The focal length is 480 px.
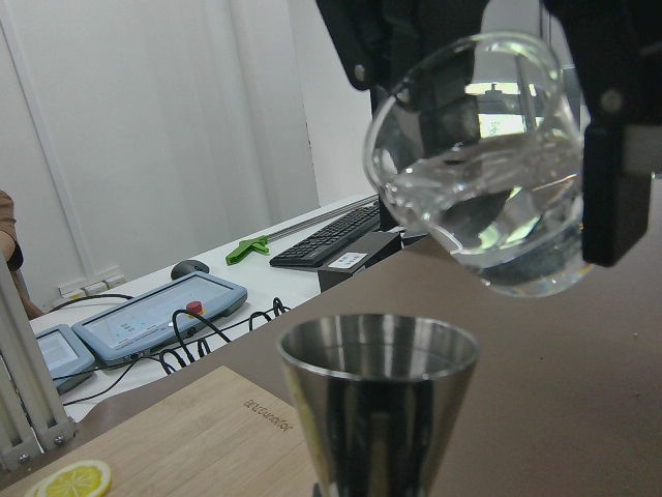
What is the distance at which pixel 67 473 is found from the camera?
16.44 inches

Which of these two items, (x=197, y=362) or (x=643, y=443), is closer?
(x=643, y=443)

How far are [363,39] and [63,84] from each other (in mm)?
2470

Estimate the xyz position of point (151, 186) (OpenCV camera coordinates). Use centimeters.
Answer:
(-94.4, -33.7, 252.4)

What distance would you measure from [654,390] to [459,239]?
43.5cm

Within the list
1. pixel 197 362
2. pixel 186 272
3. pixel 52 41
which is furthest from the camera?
pixel 52 41

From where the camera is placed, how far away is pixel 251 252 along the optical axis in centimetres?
131.4

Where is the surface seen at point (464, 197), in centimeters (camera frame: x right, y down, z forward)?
(3.3, -1.3, 12.0)

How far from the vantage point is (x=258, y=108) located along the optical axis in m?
2.45

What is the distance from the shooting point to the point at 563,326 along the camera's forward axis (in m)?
0.57

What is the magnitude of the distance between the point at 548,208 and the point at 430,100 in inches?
1.56

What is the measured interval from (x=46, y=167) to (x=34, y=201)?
162mm

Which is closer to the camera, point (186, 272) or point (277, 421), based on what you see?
point (277, 421)

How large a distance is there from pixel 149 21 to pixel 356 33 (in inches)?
105.00

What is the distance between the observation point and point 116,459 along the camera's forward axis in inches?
17.33

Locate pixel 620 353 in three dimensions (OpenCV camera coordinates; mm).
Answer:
(304, 108, 506)

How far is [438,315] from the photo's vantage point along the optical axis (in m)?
0.64

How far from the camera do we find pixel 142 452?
0.44 meters

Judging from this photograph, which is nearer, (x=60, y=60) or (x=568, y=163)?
(x=568, y=163)

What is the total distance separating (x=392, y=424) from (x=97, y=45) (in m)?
2.62

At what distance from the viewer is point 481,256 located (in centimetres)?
13.0

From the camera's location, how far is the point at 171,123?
254.7 centimetres

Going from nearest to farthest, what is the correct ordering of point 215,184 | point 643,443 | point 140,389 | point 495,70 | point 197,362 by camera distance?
point 495,70
point 643,443
point 140,389
point 197,362
point 215,184
